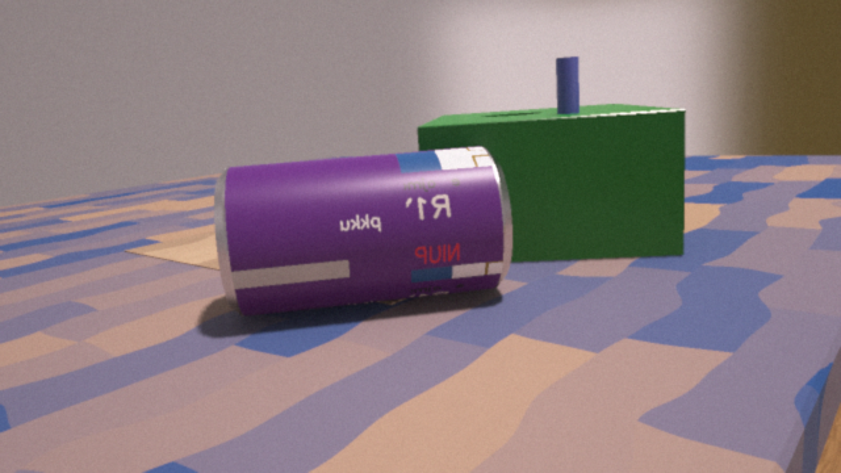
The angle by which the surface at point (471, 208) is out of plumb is 19°.
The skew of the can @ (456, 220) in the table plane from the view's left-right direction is 9°.
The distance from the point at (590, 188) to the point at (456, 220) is 103 mm.
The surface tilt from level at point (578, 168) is 90°.
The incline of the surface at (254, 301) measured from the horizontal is 49°.
